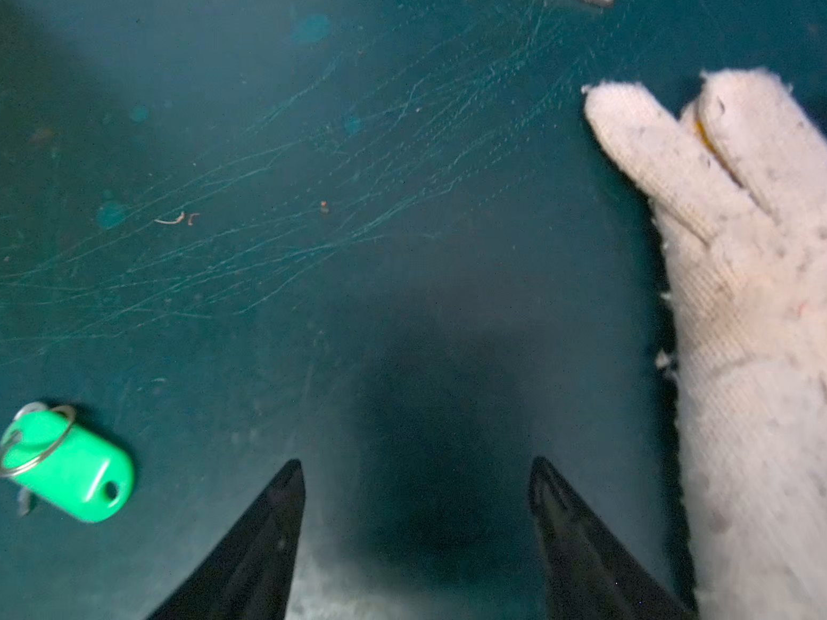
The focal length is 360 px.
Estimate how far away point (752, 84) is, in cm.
13.6
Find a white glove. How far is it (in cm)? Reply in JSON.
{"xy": [783, 313], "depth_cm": 11.7}
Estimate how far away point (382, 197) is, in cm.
15.1
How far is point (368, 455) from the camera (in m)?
0.128
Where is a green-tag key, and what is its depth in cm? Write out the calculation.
Pixel: (66, 467)
Edges: (8, 426), (115, 513)
Size in the image = √((115 - 8)² + (513 - 426)²) = 138 px
Physical size ≈ 5.0 cm
Depth = focal length × physical size / size in the image = 360 × 5.0 / 138 = 13.0 cm
